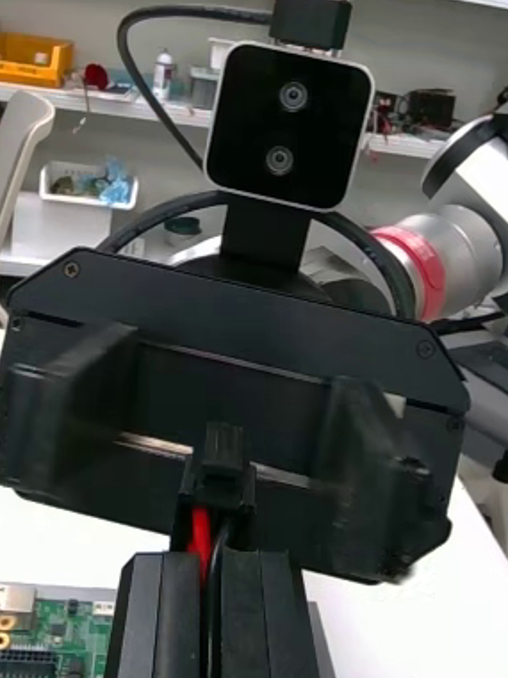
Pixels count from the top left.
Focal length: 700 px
How far from the camera would you say pixel (467,367) is?
~1.688 m

Find how much deeper pixel (355,518) is than the plug near (223,474) in this image.
~0.048 m

For pixel (499,577) and pixel (195,324), whose distance to the camera is larger?
pixel (499,577)

